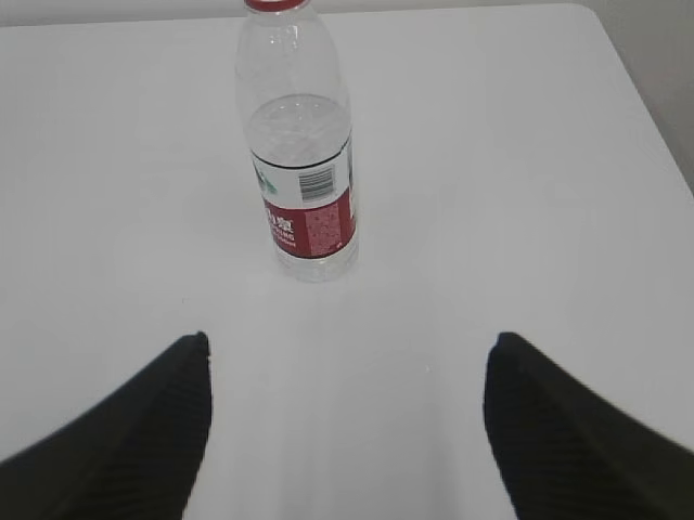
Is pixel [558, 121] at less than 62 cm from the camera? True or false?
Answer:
True
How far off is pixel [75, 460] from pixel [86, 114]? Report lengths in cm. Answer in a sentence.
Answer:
They're about 49.9 cm apart.
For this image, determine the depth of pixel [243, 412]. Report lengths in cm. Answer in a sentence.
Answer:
Pixel [243, 412] sits about 33.0 cm away.
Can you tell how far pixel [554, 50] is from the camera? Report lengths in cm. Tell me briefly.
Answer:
Roughly 55.0 cm from the viewpoint.
